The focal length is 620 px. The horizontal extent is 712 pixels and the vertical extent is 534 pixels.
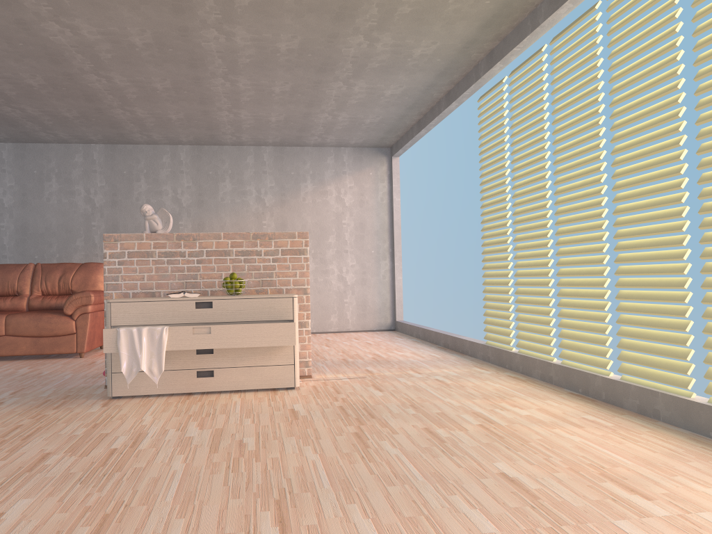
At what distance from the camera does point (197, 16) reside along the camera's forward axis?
13.4 feet

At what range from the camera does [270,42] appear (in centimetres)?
457

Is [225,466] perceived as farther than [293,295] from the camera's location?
No

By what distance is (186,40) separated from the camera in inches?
177

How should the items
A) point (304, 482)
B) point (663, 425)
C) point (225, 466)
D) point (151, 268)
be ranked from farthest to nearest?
1. point (151, 268)
2. point (663, 425)
3. point (225, 466)
4. point (304, 482)

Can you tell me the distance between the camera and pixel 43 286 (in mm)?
6590

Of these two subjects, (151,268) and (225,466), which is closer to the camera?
(225,466)

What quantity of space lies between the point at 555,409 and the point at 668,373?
580mm

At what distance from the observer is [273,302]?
3958 mm

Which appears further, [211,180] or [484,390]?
[211,180]

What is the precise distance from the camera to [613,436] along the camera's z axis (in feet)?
8.73

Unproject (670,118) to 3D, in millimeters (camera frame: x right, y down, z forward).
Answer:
(1443, -681, 2829)

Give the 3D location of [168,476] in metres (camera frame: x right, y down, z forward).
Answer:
(-0.68, 0.76, 2.25)

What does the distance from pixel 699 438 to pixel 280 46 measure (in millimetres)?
3738

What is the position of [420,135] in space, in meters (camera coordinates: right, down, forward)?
(0.74, -1.50, 7.08)

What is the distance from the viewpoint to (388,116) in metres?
6.72

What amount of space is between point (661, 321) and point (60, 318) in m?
5.26

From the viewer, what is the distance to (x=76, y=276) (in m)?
6.67

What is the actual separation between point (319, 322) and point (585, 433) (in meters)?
5.61

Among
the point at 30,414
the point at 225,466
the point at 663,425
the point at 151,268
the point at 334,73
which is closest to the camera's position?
the point at 225,466

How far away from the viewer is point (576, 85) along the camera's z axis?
144 inches

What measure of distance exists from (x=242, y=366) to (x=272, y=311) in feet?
1.29

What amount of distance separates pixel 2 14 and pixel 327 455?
141 inches
